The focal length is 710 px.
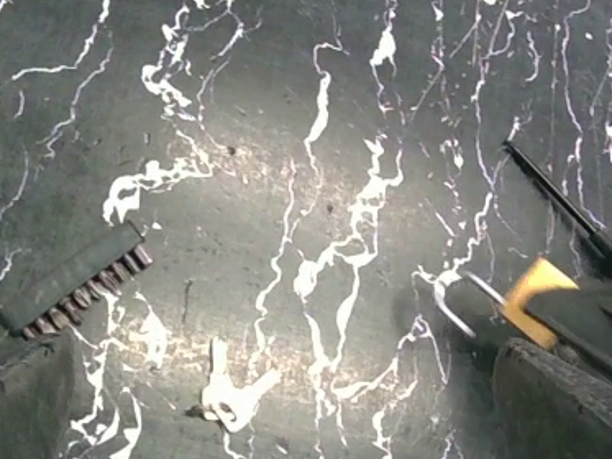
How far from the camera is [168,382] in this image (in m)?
0.347

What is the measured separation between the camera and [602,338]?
13.64 inches

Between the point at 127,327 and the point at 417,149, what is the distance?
0.205 metres

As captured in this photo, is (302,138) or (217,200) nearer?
(217,200)

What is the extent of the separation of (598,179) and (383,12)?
18.2cm

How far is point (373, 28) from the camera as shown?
456 millimetres

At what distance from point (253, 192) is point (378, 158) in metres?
0.083

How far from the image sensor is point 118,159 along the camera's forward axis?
37.3 centimetres

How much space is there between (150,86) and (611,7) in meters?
0.354

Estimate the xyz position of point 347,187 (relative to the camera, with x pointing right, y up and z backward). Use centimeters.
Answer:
(2.4, 2.4, -41.4)

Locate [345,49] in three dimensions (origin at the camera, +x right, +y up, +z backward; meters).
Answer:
(0.024, 0.110, -0.443)

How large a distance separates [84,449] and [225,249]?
123 millimetres

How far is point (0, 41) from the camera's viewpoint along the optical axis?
37.2 cm

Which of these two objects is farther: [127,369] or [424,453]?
[424,453]

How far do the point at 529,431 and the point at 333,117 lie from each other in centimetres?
31.6

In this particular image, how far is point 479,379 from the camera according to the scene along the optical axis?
0.405 m

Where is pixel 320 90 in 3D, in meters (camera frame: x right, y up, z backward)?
(0.009, 0.082, -0.429)

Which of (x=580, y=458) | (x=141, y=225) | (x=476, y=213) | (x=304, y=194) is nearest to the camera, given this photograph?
(x=580, y=458)

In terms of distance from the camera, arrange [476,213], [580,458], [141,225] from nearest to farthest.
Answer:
[580,458] → [141,225] → [476,213]

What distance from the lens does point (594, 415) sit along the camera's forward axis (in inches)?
3.98

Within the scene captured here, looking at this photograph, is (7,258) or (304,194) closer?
(7,258)

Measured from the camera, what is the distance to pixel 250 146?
40.1 cm

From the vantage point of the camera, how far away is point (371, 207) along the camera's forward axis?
1.364 feet
